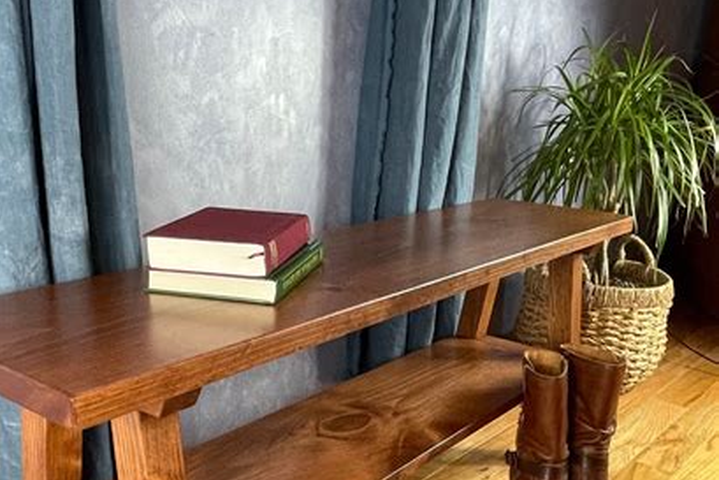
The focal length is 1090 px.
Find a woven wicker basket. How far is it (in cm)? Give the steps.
Location: (610, 310)
Edges: (522, 303), (668, 313)
Apparent size = √((668 − 522)² + (313 − 303)²) = 146 px
Real size ≈ 29.4 cm
Depth = focal length × real size / apparent size = 1090 × 29.4 / 146 = 219.5 cm
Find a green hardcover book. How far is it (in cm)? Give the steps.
Location: (238, 283)
Edges: (150, 290), (320, 262)
Apparent size = √((320 − 150)² + (290 − 262)²) = 172 px
Real size ≈ 20.2 cm
Depth = focal length × real size / apparent size = 1090 × 20.2 / 172 = 128.0 cm
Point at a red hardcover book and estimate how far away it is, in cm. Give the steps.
Location: (227, 241)
Edges: (146, 248), (310, 236)
Apparent size = √((310 − 146)² + (248 − 236)²) = 164 px
Real size ≈ 19.1 cm
Depth = focal length × real size / apparent size = 1090 × 19.1 / 164 = 126.9 cm
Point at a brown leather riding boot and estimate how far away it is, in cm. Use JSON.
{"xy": [544, 470], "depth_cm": 159.3}
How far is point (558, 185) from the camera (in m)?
2.156
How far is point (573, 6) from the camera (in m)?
2.419
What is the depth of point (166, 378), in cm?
108.2
